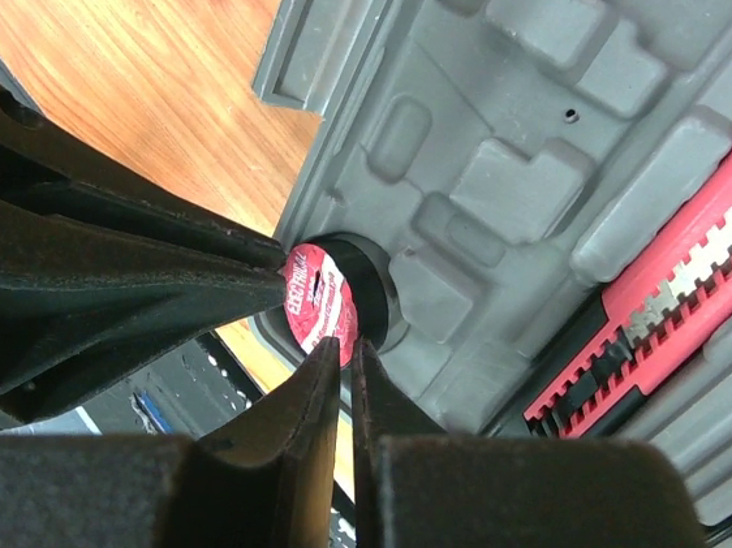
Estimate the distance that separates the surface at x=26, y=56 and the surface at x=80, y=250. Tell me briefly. Estimated: 20.4 cm.
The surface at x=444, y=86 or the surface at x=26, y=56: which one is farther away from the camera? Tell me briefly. I think the surface at x=26, y=56.
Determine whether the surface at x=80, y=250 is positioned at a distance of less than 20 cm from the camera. Yep
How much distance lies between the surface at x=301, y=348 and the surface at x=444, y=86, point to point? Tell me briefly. About 9.7 cm.
